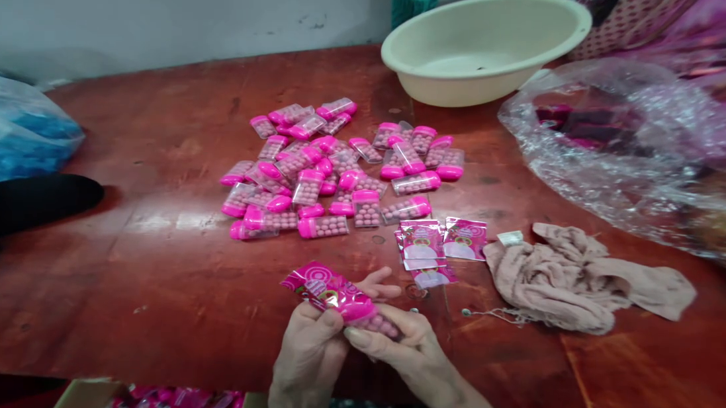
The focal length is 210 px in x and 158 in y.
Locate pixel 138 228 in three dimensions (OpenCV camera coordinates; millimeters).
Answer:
(-379, 54, 335)

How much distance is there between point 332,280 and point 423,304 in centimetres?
14.2

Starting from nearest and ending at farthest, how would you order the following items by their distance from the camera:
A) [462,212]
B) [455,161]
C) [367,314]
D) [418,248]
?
[367,314], [418,248], [462,212], [455,161]

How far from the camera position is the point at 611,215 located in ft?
0.924

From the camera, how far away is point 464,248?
272 millimetres

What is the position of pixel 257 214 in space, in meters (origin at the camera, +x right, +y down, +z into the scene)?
(-0.145, 0.019, 0.282)

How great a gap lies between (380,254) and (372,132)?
0.298m

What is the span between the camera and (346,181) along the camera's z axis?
303mm

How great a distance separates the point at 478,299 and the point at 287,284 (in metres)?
0.223

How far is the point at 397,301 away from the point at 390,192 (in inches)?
7.79

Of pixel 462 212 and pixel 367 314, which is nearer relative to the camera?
pixel 367 314

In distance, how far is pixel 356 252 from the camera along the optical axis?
0.281 m

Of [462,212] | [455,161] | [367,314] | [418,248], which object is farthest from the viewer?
[455,161]

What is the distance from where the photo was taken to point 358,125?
42.4 cm

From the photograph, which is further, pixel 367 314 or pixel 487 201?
pixel 487 201

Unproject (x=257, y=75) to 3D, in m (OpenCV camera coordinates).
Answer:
(-0.269, -0.431, 0.547)

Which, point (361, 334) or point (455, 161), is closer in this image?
point (361, 334)

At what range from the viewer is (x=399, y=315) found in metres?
0.179

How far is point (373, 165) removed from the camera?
362 millimetres

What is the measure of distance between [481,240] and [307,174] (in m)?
0.274

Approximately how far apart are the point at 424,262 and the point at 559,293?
0.135 meters

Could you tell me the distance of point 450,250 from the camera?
0.890 feet

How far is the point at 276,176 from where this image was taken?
11.50 inches
